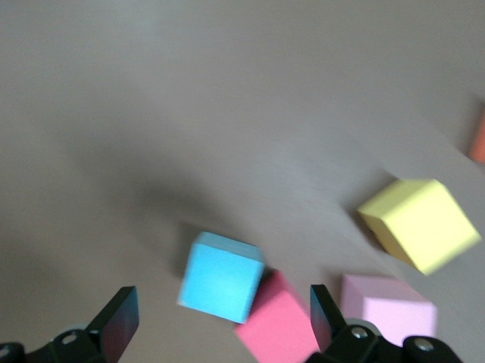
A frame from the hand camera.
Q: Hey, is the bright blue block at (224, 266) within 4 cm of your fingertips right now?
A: No.
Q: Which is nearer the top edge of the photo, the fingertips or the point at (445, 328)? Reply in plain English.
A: The fingertips are nearer the top of the photo than the point at (445, 328).
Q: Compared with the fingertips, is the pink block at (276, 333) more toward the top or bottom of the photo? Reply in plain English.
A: The pink block at (276, 333) is nearer the bottom of the photo than the fingertips.
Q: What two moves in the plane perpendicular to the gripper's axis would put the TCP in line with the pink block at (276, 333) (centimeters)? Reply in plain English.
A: To line the gripper up with the pink block at (276, 333) in its own frame, it should move 4.1 cm to the right and 8.4 cm down.
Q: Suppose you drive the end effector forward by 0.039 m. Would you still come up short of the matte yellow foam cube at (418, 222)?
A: Yes.
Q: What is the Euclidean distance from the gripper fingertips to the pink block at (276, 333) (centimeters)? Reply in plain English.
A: The distance from the fingertips to the pink block at (276, 333) is 12.6 cm.
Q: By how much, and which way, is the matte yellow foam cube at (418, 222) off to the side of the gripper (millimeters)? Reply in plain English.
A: With respect to the gripper tips, the lateral displacement of the matte yellow foam cube at (418, 222) is 163 mm to the right.
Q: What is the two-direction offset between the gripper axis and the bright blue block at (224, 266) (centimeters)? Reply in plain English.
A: The in-plane displacement from the gripper axis to the bright blue block at (224, 266) amounts to 0.5 cm to the left and 2.4 cm down.
